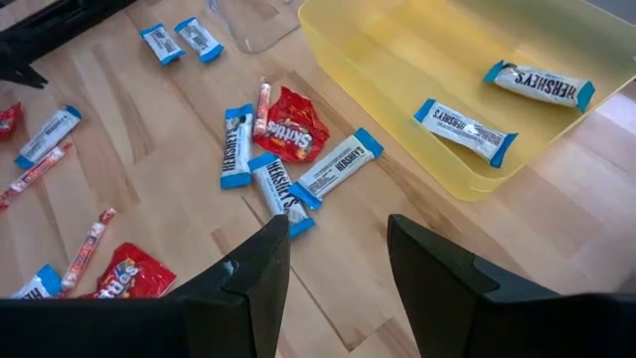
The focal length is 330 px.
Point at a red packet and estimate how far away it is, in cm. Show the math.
Location: (294, 138)
Opposite edges: (280, 158), (310, 102)
Size in the image = sqrt((310 - 280)^2 + (158 - 102)^2) = 64 px
True size ≈ 6.8 cm
Depth = focal length * true size / size in the image = 330 * 6.8 / 64 = 35.1 cm
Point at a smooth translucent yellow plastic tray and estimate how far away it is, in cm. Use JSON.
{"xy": [407, 51], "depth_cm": 36.2}
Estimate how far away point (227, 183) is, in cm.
31.9
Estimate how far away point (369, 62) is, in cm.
36.4
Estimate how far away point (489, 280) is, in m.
0.063
